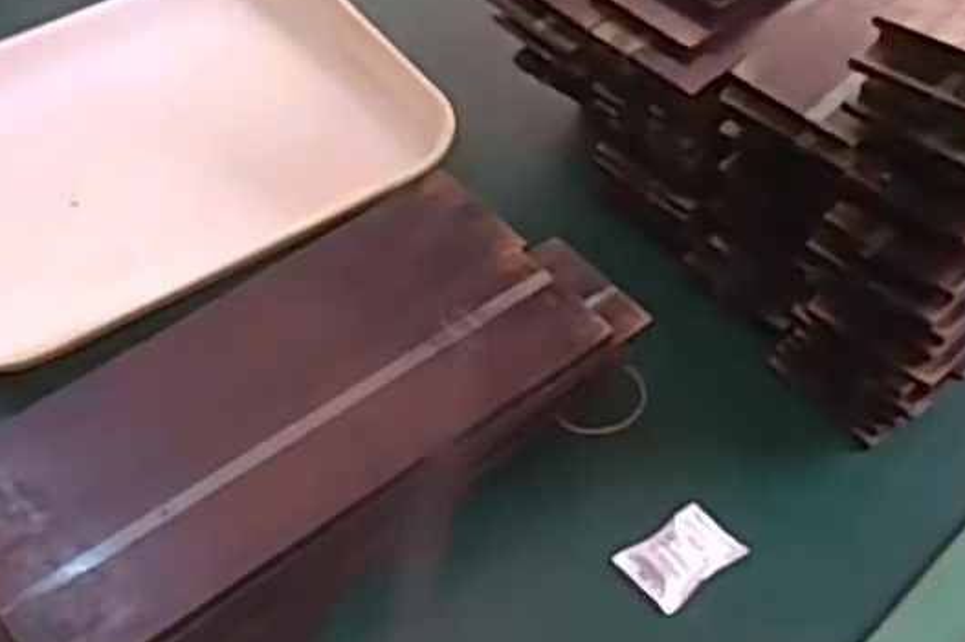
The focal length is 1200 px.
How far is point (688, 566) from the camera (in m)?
0.523
